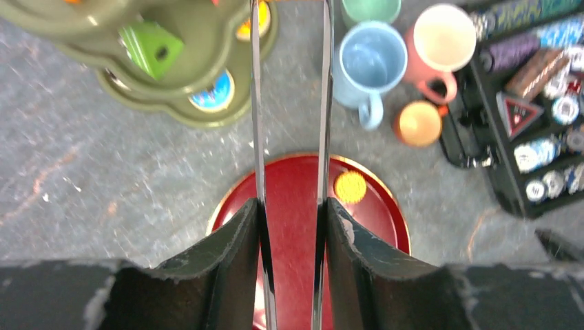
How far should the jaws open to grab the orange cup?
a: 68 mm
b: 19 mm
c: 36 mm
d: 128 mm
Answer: a
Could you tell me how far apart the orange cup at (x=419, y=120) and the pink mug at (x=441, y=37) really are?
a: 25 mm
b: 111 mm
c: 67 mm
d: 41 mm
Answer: b
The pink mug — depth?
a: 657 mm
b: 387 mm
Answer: b
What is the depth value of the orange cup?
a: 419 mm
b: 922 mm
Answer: a
